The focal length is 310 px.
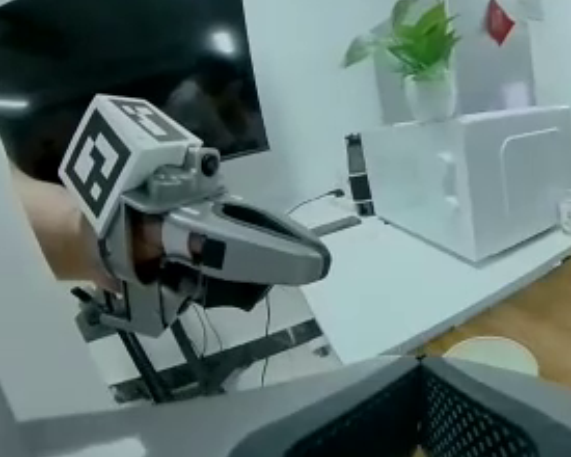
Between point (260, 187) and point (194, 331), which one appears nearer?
point (260, 187)

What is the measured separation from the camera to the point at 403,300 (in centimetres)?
46.1

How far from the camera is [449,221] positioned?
496 mm

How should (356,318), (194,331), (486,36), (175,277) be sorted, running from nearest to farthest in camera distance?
(175,277), (356,318), (486,36), (194,331)

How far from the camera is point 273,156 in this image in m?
1.409

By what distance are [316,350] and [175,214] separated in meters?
1.568

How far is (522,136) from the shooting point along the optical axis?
1.326 ft

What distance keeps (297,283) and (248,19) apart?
55.33 inches

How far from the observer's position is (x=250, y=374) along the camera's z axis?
1653 millimetres

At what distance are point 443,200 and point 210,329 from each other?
1381 mm

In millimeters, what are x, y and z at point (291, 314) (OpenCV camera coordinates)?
(18, 436, 1641)

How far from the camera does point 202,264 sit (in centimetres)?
21.8

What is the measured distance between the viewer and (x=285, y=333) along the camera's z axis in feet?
5.512

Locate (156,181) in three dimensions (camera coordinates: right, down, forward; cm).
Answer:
(-8.8, -3.0, 22.5)

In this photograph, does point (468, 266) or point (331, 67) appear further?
point (331, 67)

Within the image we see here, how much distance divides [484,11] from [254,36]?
0.961m

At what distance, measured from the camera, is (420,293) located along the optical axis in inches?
18.10

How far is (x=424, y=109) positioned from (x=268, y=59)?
3.413 feet

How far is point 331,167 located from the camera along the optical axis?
145.4cm

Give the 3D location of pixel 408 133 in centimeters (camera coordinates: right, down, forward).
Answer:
(22.7, -18.6, 56.1)

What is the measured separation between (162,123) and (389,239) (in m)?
0.579

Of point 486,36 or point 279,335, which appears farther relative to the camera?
point 279,335

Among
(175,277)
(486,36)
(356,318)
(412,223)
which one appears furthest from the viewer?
(486,36)
